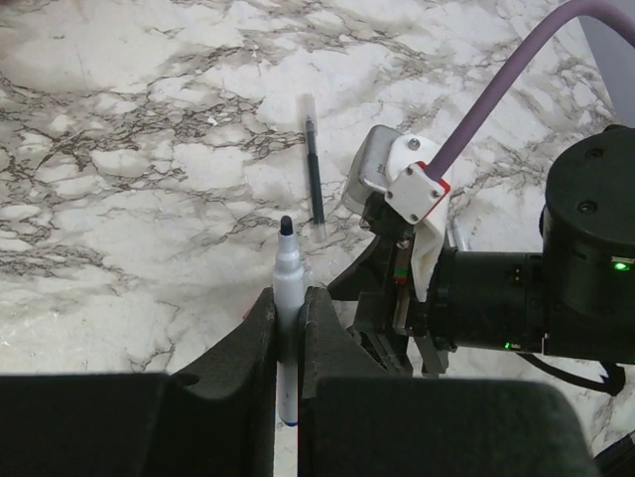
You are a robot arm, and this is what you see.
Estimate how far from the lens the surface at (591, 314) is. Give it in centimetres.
18.7 cm.
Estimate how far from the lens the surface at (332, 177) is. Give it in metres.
Its depth is about 0.402 m.
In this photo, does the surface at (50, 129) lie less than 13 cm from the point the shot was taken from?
nope
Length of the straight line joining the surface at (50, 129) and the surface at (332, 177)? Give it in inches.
Just about 9.0 in.
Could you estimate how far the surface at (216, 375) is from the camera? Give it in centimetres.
It's 7.5 cm away.
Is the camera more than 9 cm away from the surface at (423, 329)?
yep
